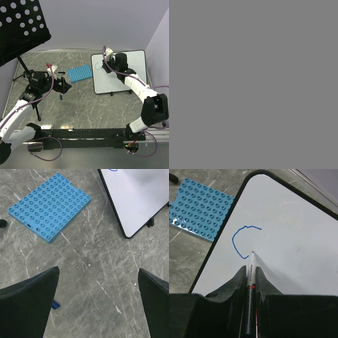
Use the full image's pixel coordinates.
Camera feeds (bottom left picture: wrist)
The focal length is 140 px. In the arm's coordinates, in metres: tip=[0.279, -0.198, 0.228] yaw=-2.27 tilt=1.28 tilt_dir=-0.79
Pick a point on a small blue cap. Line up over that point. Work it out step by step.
Small blue cap: at (55, 305)
Where the gripper would land: (76, 292)
Gap right in the image ≈ -0.045 m
Gap up in the image ≈ -0.032 m
Image right, in the arm's axes = (cos(yaw), sin(yaw)) = (cos(-2.27), sin(-2.27)) = (-0.644, -0.765)
Image up, in the arm's axes = (-sin(yaw), cos(yaw)) = (0.765, -0.644)
Move = gap right · image right + gap up · image up = -0.045 · (-0.644, -0.765) + (-0.032) · (0.765, -0.644) = (0.004, 0.055) m
Goal = tip + move = (0.279, -0.198) + (0.004, 0.055) = (0.283, -0.143) m
Length of the move = √(0.004² + 0.055²) = 0.055 m
Already lined up (within 0.02 m)? 0.055 ≥ 0.02, so no
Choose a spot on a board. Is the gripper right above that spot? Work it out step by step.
Board: at (49, 206)
Where the gripper would land: (76, 292)
Gap right in the image ≈ -0.093 m
Gap up in the image ≈ 0.219 m
Image right, in the arm's axes = (cos(yaw), sin(yaw)) = (cos(-2.27), sin(-2.27)) = (-0.644, -0.765)
Image up, in the arm's axes = (-sin(yaw), cos(yaw)) = (0.765, -0.644)
Move = gap right · image right + gap up · image up = -0.093 · (-0.644, -0.765) + 0.219 · (0.765, -0.644) = (0.227, -0.070) m
Goal = tip + move = (0.279, -0.198) + (0.227, -0.070) = (0.506, -0.268) m
Length of the move = √(0.227² + (-0.070)²) = 0.238 m
Lined up (within 0.02 m)? 0.238 ≥ 0.02, so no
